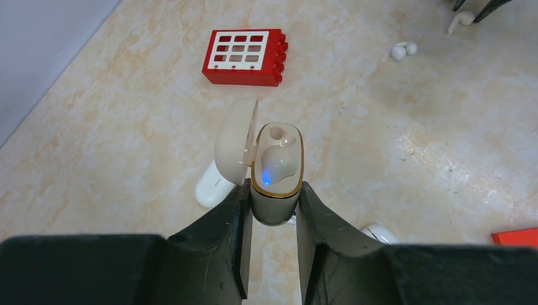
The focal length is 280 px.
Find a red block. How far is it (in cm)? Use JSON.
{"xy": [245, 55], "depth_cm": 34.0}
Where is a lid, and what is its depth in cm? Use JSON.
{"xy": [238, 125], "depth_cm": 11.7}
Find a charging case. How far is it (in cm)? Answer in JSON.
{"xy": [238, 152], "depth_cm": 11.0}
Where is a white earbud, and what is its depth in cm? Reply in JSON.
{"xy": [464, 17], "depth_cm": 31.3}
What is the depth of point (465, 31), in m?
0.313
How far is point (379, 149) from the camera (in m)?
0.303
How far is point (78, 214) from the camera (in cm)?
38.2
